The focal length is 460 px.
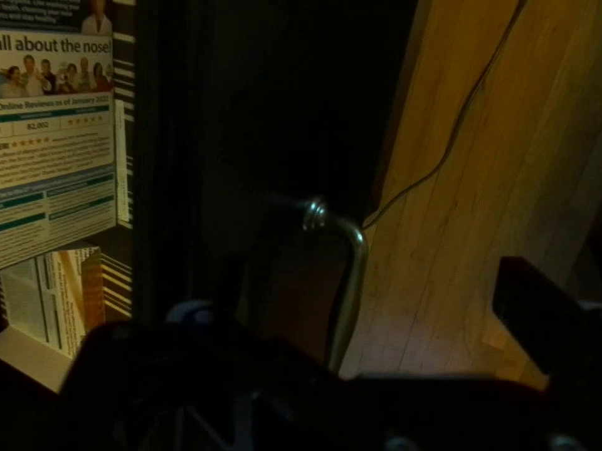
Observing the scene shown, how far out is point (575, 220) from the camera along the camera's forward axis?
1155mm

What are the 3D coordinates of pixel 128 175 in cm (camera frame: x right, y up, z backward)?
(-14.0, 4.1, -36.6)

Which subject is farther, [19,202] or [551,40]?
[551,40]

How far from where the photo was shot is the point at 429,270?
1373 millimetres

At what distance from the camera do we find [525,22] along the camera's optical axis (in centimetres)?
108.5

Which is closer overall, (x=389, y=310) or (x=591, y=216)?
(x=591, y=216)

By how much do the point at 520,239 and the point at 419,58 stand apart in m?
0.542

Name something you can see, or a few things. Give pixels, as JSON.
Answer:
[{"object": "cable", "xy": [461, 119]}, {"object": "handle", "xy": [347, 282]}]

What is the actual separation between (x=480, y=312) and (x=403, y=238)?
11.70 inches

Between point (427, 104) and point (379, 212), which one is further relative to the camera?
point (379, 212)

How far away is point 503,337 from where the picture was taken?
1.326 m

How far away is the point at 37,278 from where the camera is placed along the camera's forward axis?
0.471m

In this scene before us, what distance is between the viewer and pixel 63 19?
28.8 centimetres

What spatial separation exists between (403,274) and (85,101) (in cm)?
121.3

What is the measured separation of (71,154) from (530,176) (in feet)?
3.690

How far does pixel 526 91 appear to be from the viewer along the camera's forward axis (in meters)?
1.126

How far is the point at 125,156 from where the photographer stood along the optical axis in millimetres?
362

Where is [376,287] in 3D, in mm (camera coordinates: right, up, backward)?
(239, -199, -1474)
